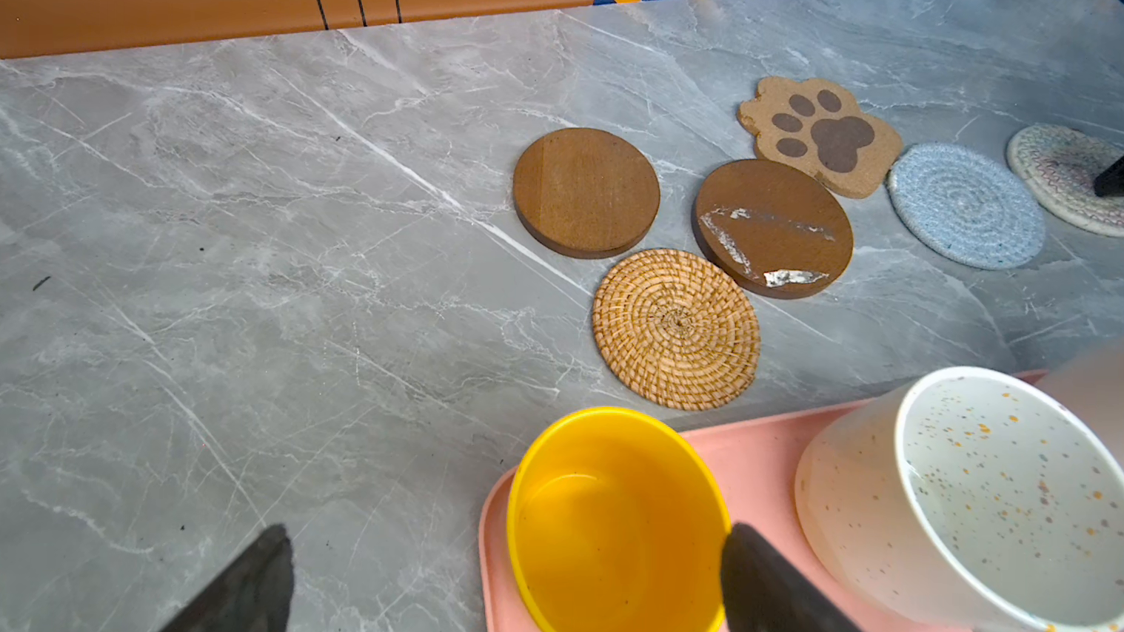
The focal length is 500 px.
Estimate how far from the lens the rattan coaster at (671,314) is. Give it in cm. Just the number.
32.6
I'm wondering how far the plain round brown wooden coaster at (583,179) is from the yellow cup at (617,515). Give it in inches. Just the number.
8.5
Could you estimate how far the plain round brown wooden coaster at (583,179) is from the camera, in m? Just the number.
0.372
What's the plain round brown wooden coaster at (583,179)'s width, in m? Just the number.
0.108
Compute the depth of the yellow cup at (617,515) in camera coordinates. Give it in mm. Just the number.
262
